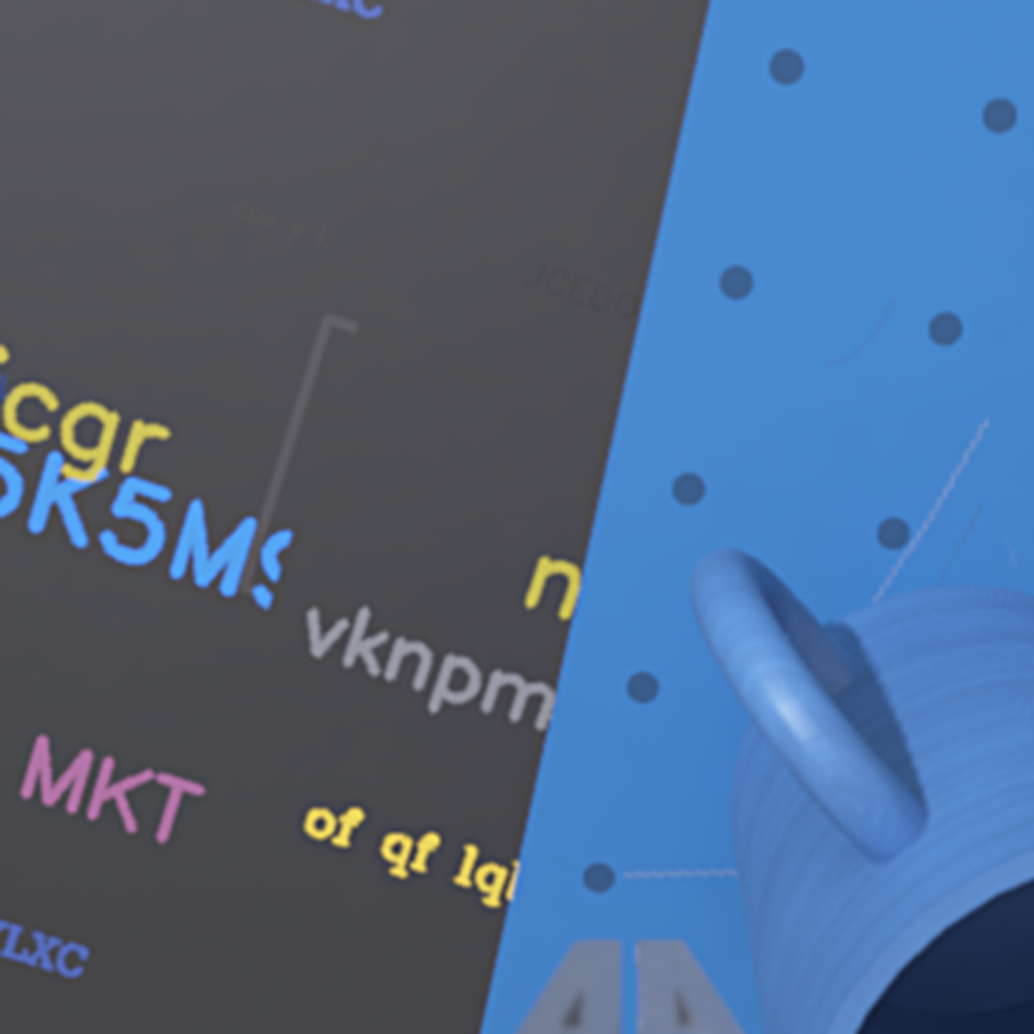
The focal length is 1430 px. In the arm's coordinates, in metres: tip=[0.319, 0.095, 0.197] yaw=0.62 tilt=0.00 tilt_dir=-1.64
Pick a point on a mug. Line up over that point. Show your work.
Mug: pixel (1021, 799)
Where the gripper would land: (627, 524)
Error right in the image ≈ 0.048 m
Error up in the image ≈ -0.015 m
Image right, in the arm's axes = (cos(yaw), sin(yaw)) = (cos(0.62), sin(0.62)) = (0.814, 0.581)
Image up, in the arm's axes = (-sin(yaw), cos(yaw)) = (-0.581, 0.814)
Move = error right × image right + error up × image up = 0.048 × (0.814, 0.581) + (-0.015) × (-0.581, 0.814) = (0.048, 0.016) m
Goal = tip + move = (0.319, 0.095) + (0.048, 0.016) = (0.367, 0.111) m
Length of the move = √(0.048² + 0.016²) = 0.051 m
Lined up before moving (within 0.02 m)? 0.051 ≥ 0.02, so no
